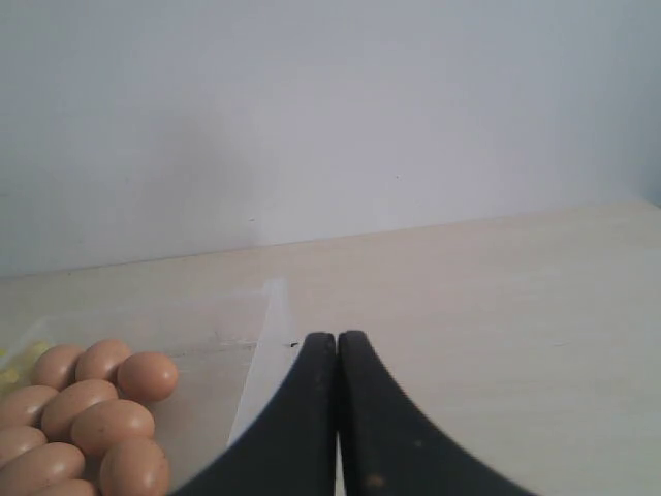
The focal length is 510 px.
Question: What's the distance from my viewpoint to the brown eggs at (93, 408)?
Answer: 14.9 inches.

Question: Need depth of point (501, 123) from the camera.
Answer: 25.7 inches.

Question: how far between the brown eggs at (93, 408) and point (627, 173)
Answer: 26.8 inches.

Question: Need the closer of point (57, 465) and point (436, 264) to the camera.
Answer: Point (57, 465).

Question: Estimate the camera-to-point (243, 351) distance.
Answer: 19.3 inches.

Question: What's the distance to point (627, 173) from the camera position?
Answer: 27.0 inches.

